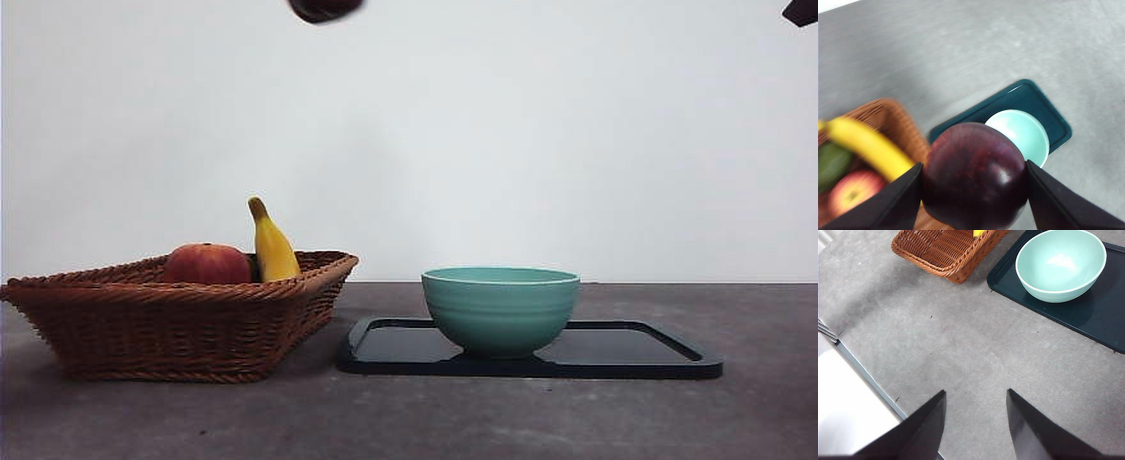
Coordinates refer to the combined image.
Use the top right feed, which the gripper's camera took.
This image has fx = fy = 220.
- So how much further back is the surface at (1009,9) than the surface at (859,43), then (metres)?
- About 0.105 m.
- Who's farther from the camera here, the surface at (835,156) or the plum at (973,181)?
- The surface at (835,156).
- Can you tell if the surface at (1045,137) is more than 0.2 m away from the camera?
- Yes.
